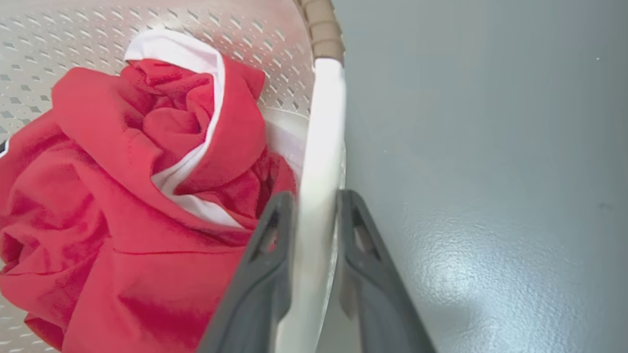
Of the two, the garment at pixel (122,254) and pixel (247,153), which one is farther back?
That's pixel (247,153).
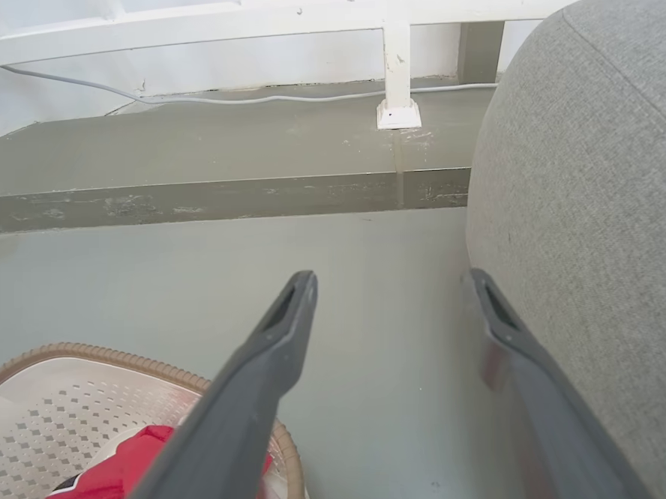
Of the two, pixel (388,271) and pixel (499,258), which one is farther back?
That's pixel (388,271).
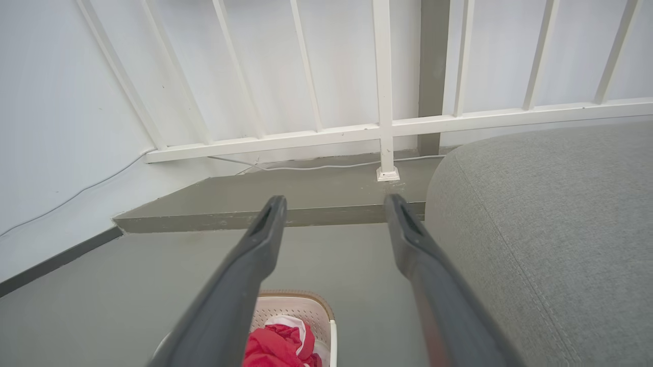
Of the two, pixel (344,209) and the basket at pixel (306,306), which one is farther back?
That's pixel (344,209).
